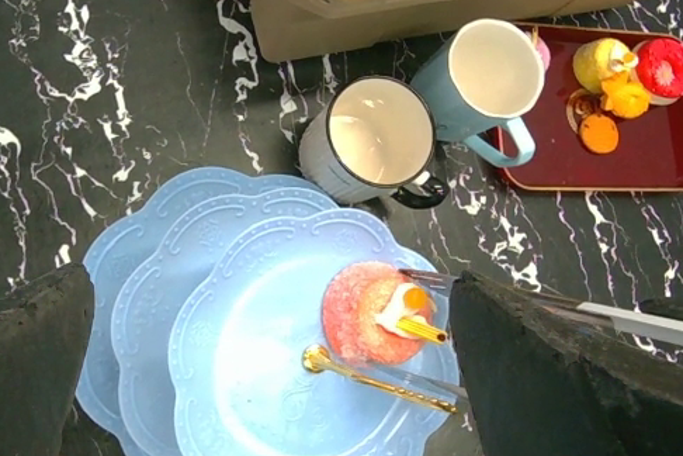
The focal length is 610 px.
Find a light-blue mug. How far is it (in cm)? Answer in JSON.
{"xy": [477, 83], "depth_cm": 47.3}
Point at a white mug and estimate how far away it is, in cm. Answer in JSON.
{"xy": [366, 152], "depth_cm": 46.0}
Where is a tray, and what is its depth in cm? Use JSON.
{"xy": [655, 161], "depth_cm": 62.6}
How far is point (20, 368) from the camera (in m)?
0.107
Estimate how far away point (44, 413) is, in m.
0.118
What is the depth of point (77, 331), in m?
0.138
